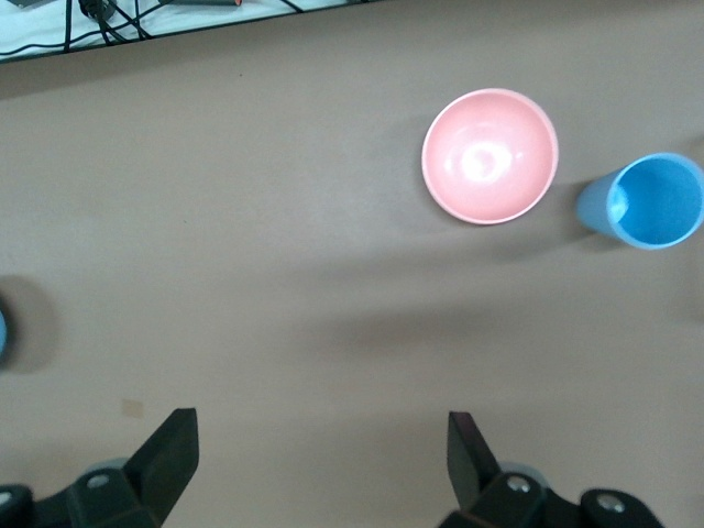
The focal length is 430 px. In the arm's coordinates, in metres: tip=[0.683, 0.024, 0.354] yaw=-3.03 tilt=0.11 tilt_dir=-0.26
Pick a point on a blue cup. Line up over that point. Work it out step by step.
Blue cup: pixel (646, 204)
Where the gripper would land: (374, 292)
Error right in the image ≈ 0.289 m
Error up in the image ≈ 0.099 m
Image right, in the arm's axes = (cos(yaw), sin(yaw)) = (cos(-3.03), sin(-3.03)) = (-0.994, -0.111)
Image up, in the arm's axes = (-sin(yaw), cos(yaw)) = (0.111, -0.994)
Move = error right * image right + error up * image up = 0.289 * (-0.994, -0.111) + 0.099 * (0.111, -0.994) = (-0.276, -0.130) m
Target = tip + move = (0.683, 0.024) + (-0.276, -0.130) = (0.407, -0.106) m
Distance to move = sqrt((-0.276)^2 + (-0.130)^2) = 0.305 m
Lined up before moving (within 0.02 m)? 0.305 >= 0.02, so no
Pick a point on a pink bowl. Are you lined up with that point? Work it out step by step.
Pink bowl: pixel (490, 147)
Where the gripper would land: (374, 292)
Error right in the image ≈ 0.132 m
Error up in the image ≈ 0.166 m
Image right, in the arm's axes = (cos(yaw), sin(yaw)) = (cos(-3.03), sin(-3.03)) = (-0.994, -0.111)
Image up, in the arm's axes = (-sin(yaw), cos(yaw)) = (0.111, -0.994)
Move = error right * image right + error up * image up = 0.132 * (-0.994, -0.111) + 0.166 * (0.111, -0.994) = (-0.113, -0.180) m
Target = tip + move = (0.683, 0.024) + (-0.113, -0.180) = (0.570, -0.156) m
Distance to move = sqrt((-0.113)^2 + (-0.180)^2) = 0.213 m
Lined up (within 0.02 m)? 0.213 >= 0.02, so no
